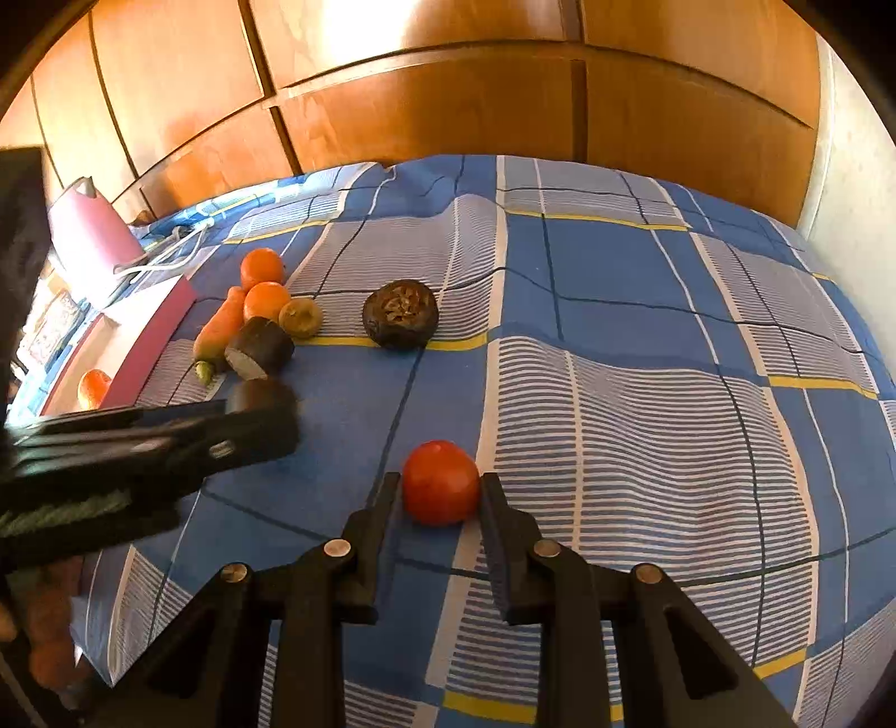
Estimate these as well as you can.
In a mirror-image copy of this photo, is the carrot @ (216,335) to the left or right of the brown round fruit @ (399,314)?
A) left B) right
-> B)
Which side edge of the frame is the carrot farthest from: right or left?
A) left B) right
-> B)
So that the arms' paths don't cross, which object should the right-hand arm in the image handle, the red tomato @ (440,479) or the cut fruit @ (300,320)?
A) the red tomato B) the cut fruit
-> A)
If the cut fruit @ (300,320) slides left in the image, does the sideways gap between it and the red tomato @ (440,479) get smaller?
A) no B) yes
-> A)
